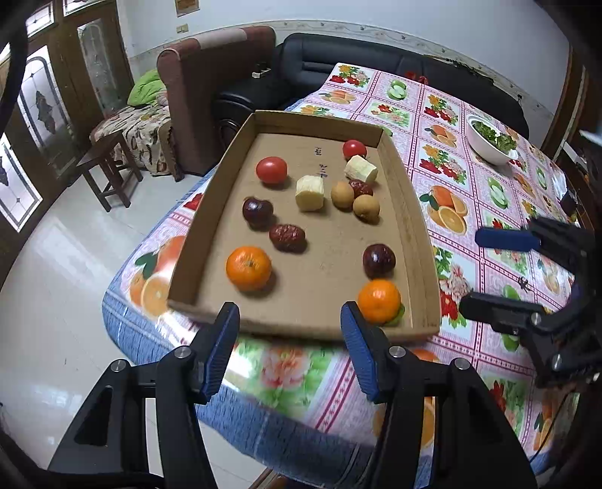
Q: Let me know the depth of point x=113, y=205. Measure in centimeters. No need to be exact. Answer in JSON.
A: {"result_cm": 140}
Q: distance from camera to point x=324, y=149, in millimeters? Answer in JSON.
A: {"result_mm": 311}
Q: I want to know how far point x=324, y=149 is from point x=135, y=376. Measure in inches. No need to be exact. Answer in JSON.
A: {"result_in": 13}
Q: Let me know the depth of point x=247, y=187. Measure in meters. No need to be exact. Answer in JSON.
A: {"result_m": 0.26}
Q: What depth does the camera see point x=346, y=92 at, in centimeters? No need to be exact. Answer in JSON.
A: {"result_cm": 45}
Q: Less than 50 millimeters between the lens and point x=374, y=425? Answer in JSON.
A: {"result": false}
